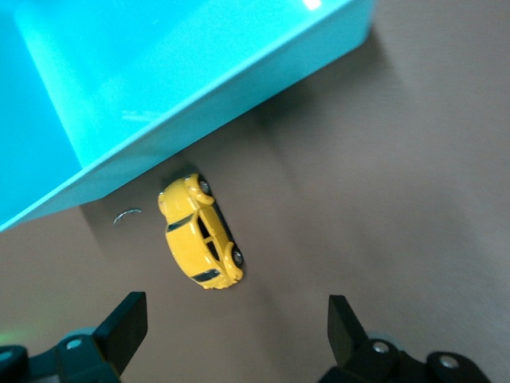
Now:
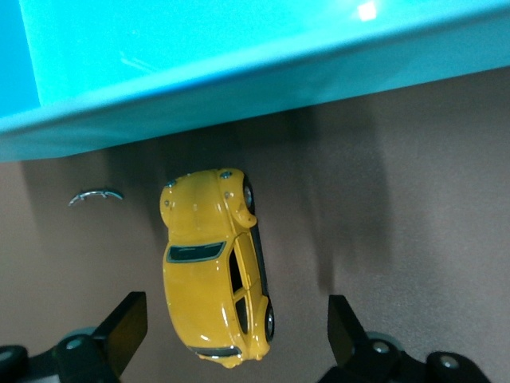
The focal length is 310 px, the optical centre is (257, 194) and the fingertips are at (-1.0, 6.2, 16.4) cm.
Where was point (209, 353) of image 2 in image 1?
[204, 277]
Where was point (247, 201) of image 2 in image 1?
[203, 189]
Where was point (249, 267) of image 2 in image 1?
[213, 225]
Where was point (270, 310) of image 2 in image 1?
[236, 249]
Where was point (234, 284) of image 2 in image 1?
[204, 234]
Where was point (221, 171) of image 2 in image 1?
[186, 176]
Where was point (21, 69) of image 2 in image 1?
[66, 152]
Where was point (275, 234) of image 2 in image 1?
[230, 205]
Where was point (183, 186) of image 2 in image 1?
[167, 191]
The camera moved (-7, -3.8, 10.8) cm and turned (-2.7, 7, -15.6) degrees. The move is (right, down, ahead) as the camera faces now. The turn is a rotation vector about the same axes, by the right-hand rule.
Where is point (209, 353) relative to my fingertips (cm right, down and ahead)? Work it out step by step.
Match in image 1: (204, 277)
Lens distortion: small
Corrected for the turn = (204, 277) rotated by (2.7, -7, 15.6) degrees = (146, 241)
Disparity in y = 241 - 353 = -112 px
Pixels from centre = 241 - 194 = 47 px
Depth = (focal length × move down - pixels from centre × move ahead) / disparity = (310 × (-3.8) - 47 × 10.8) / (-112) = (-1178 - 507.6) / (-112) = -1685.6 / (-112) = 15.0 cm
Right of the camera = (x - centre x) × depth / focal length = (209 - 257) × 15.0 / 310 = -2.3 cm
Down from the camera = (y - centre y) × depth / focal length = (353 - 194) × 15.0 / 310 = 7.7 cm
Offset = (right, down, depth) - fingertips = (-2.3, 7.7, 15.0) - (-1.0, 6.2, 16.4) = (-1.3, 1.5, -1.4) cm
Is that point where the fingertips would close? maybe
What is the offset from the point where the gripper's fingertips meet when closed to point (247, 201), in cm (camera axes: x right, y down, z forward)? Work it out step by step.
Match in image 1: (203, 189)
Lens distortion: small
Corrected for the turn = (203, 189) rotated by (2.7, -7, 15.6) degrees = (169, 154)
Disparity in x = 169 - 247 = -78 px
Pixels from centre = 169 - 257 = -88 px
Depth = (focal length × move right - pixels from centre × move ahead) / disparity = (310 × (-7) - (-88) × 10.8) / (-78) = (-2170 - (-950.4)) / (-78) = -1219.6 / (-78) = 15.6 cm
Right of the camera = (x - centre x) × depth / focal length = (247 - 257) × 15.6 / 310 = -0.5 cm
Down from the camera = (y - centre y) × depth / focal length = (201 - 194) × 15.6 / 310 = 0.4 cm
Offset = (right, down, depth) - fingertips = (-0.5, 0.4, 15.6) - (-1.0, 6.2, 16.4) = (0.5, -5.8, -0.8) cm
Is that point where the fingertips would close? no
